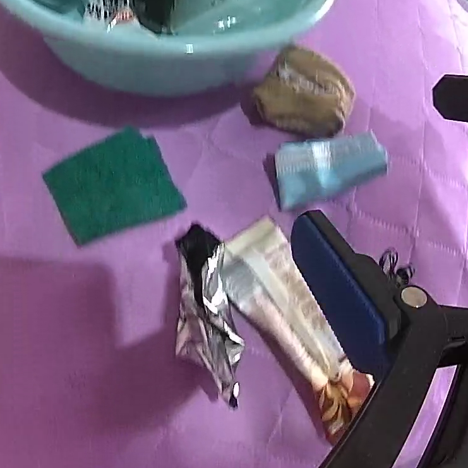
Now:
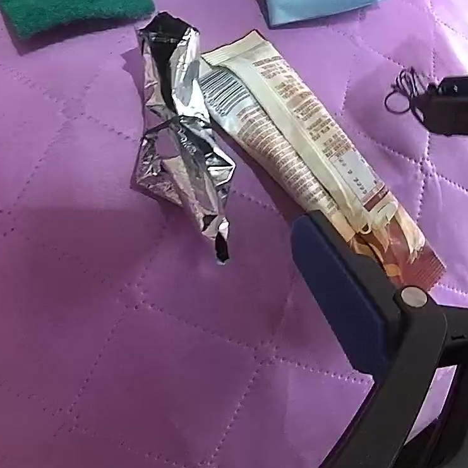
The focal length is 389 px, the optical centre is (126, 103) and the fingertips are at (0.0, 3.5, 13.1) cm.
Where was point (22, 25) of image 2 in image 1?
[82, 236]
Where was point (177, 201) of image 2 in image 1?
[202, 365]
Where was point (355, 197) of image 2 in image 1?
[331, 355]
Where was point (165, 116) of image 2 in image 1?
[195, 310]
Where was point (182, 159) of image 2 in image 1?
[207, 345]
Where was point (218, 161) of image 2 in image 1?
[233, 344]
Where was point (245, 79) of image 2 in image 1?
[256, 270]
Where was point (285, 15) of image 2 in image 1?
[293, 201]
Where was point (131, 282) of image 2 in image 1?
[169, 416]
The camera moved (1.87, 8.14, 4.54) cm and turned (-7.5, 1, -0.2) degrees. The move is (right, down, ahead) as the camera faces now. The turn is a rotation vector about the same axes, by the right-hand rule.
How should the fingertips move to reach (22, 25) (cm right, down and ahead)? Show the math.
Same point in image 1: (82, 236)
Lens distortion: small
Corrected for the turn = (82, 236) rotated by (7.5, -1, 0.2) degrees = (76, 181)
Disparity in y = 181 - 25 = 156 px
Pixels from centre = 181 - 103 = 78 px
Depth = (focal length * move down - pixels from centre * move ahead) / disparity = (389 * 8.14 - 78 * 4.54) / 156 = (3166.46 - 354.12) / 156 = 2812.34 / 156 = 18.0 cm
Right of the camera ~ -5.0 cm
Down from the camera ~ -3.8 cm
From the fingertips = (right, down, depth) - fingertips = (-5.0, -3.8, 18.0) - (0.0, 3.5, 13.1) = (-5.0, -7.3, 4.9) cm
If I closed now, would that point be between the fingertips? no
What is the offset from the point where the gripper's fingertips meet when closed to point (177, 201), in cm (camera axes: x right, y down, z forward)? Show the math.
Same point in image 1: (202, 365)
Lens distortion: too large to triangulate
Estimated depth ~ 15.0 cm
Right of the camera = (x - centre x) * depth / focal length = (177 - 126) * 15.0 / 389 = 2.0 cm
Down from the camera = (y - centre y) * depth / focal length = (201 - 103) * 15.0 / 389 = 3.8 cm
From the fingertips = (right, down, depth) - fingertips = (2.0, 3.8, 15.0) - (0.0, 3.5, 13.1) = (2.0, 0.3, 1.9) cm
If I closed now, would that point be between the fingertips? no
